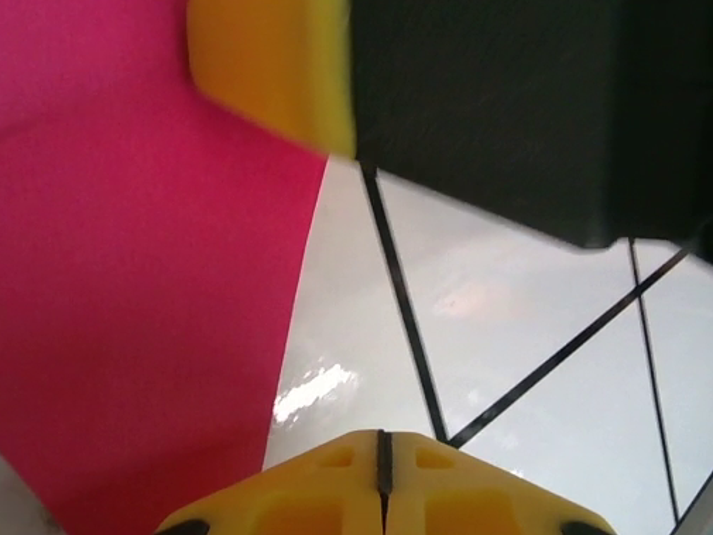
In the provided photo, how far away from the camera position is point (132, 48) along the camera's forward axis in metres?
0.089

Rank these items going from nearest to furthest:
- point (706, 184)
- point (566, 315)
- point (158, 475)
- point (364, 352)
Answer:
point (706, 184), point (158, 475), point (364, 352), point (566, 315)

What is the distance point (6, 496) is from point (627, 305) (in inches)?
6.96

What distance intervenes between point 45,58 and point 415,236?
0.256ft

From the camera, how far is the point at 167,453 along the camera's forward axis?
0.316 ft

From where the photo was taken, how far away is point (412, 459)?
0.265ft

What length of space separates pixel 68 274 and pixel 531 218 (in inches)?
2.68

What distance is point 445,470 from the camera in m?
0.076

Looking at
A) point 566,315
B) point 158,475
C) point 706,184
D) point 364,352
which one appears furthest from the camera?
point 566,315

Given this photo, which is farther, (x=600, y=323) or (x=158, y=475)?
(x=600, y=323)

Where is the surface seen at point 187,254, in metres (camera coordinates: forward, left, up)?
(0.097, 0.029, 0.002)

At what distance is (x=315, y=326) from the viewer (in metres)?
0.113

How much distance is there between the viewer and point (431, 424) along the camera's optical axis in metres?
0.133

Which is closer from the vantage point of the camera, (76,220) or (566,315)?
(76,220)

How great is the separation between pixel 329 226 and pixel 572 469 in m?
0.114

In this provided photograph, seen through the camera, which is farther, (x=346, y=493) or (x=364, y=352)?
(x=364, y=352)

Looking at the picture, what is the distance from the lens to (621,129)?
0.065 meters

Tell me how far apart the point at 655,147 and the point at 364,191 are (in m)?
0.062

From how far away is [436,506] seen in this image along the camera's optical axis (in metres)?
0.071

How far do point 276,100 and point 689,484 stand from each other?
231 millimetres

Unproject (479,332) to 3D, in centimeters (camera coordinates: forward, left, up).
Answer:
(14.1, -3.1, -1.6)

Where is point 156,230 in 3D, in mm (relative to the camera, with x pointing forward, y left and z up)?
(93, 33, 6)

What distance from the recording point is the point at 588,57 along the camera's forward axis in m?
0.061
